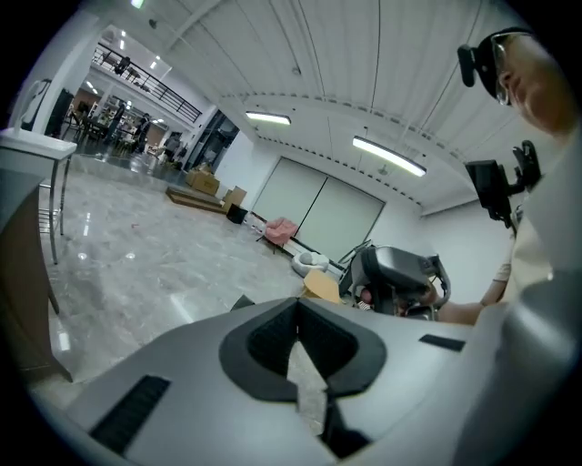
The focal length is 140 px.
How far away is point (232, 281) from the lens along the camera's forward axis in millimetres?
1527

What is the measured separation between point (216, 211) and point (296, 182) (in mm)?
2536

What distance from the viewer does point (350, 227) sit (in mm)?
3454

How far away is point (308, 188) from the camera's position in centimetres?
384.5

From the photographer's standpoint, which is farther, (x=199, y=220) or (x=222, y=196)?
(x=222, y=196)

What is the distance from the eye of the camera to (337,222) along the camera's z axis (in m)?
3.561

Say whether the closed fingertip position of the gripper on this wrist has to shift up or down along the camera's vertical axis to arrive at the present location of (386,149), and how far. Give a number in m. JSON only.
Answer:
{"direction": "up", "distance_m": 1.243}

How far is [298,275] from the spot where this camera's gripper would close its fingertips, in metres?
2.828

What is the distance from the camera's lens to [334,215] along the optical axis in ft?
11.821

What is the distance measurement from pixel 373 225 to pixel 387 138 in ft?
7.028

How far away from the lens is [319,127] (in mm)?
2378

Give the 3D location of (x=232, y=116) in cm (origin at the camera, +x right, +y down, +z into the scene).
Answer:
(-174.6, -327.6, 305.0)

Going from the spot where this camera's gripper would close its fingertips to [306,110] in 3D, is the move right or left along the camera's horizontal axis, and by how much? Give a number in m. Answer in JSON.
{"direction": "right", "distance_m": 0.232}

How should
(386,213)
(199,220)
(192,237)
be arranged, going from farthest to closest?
(386,213)
(199,220)
(192,237)

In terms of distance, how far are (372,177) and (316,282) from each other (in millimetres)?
3073

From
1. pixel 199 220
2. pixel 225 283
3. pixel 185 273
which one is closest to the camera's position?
pixel 185 273

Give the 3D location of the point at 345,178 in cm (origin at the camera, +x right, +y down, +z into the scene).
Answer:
(138.8, -143.5, 346.1)

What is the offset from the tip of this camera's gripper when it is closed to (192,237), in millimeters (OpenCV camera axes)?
(-1582, 28, 1747)

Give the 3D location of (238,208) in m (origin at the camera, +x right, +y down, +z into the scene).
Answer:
(-1.609, -0.673, 3.841)

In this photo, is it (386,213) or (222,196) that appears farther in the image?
(222,196)

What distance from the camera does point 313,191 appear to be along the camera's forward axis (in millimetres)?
3803

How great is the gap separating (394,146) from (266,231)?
3126 millimetres

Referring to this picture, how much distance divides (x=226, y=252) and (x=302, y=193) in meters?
2.668

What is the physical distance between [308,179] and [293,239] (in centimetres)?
180.6

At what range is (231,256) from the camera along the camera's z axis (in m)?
2.069

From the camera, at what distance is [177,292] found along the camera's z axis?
0.924 meters
